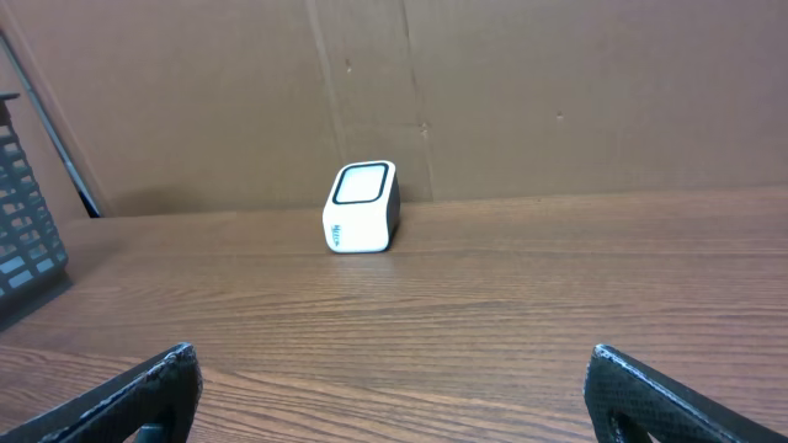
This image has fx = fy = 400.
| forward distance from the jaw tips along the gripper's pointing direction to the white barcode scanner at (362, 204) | 41cm |
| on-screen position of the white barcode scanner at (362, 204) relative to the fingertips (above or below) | above |
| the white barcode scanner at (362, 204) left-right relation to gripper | left |
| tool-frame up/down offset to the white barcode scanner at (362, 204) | down by 13cm |
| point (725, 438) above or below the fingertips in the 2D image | below |
